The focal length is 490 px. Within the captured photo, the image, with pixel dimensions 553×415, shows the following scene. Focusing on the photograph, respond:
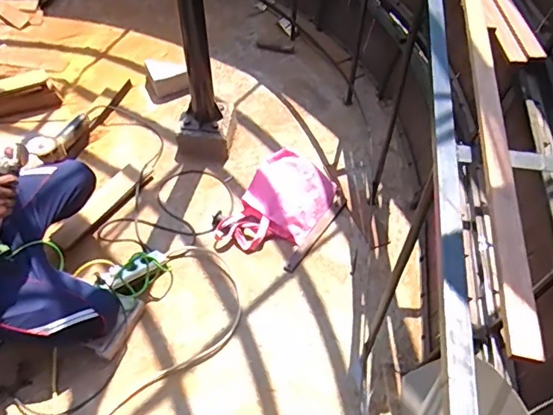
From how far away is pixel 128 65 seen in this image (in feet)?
7.591

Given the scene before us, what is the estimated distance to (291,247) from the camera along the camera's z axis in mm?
1641

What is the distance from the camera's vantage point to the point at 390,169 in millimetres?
1938

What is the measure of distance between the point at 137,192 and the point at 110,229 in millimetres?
178

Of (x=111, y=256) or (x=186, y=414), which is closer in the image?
(x=186, y=414)

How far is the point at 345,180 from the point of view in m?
1.856

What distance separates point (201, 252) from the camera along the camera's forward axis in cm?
162.5

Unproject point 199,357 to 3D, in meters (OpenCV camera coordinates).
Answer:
(-0.220, 0.428, 1.397)

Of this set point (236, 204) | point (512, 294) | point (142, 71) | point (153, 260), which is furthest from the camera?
point (142, 71)

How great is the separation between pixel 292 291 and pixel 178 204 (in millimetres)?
535

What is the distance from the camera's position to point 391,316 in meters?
1.505

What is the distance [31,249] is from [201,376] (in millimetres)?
597

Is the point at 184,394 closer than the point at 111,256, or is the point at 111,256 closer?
the point at 184,394

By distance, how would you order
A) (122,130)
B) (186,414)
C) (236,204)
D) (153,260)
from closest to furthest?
(186,414) → (153,260) → (236,204) → (122,130)

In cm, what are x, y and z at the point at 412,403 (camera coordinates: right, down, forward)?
(36.3, 52.4, 130.9)

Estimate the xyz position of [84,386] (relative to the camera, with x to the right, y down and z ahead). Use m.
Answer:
(-0.531, 0.495, 1.353)

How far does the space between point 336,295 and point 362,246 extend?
9.11 inches

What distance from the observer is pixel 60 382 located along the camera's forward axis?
1.361 metres

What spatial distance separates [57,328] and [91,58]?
148.6 centimetres

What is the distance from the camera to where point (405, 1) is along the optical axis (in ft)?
6.844

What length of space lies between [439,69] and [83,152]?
58.56 inches

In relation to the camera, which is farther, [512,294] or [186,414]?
[186,414]

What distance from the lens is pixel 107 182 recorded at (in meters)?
1.781
